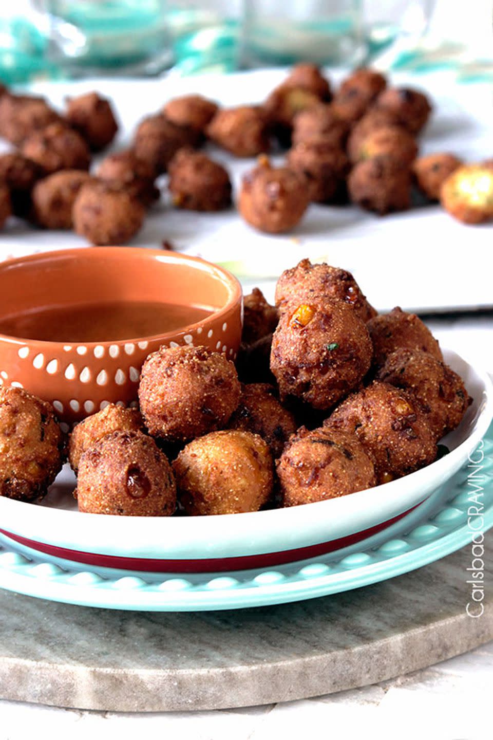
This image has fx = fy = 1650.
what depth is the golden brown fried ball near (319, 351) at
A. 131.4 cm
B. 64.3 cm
B. 64.3 cm
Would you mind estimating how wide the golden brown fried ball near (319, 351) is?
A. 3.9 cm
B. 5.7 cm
A. 3.9 cm
